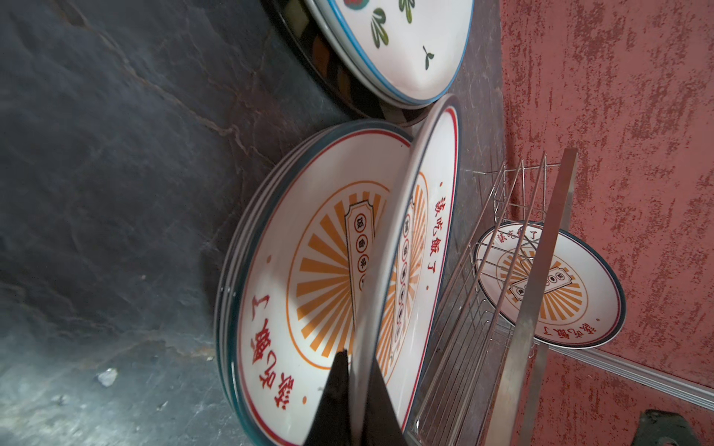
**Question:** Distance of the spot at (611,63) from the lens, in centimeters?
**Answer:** 36.3cm

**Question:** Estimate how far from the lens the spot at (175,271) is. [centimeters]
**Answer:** 11.2cm

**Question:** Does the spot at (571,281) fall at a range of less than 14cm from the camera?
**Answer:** No

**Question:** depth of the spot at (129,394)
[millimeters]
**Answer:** 106mm

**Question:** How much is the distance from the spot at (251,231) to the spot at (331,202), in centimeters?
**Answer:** 4.6cm

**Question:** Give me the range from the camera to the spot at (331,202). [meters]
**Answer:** 0.133m

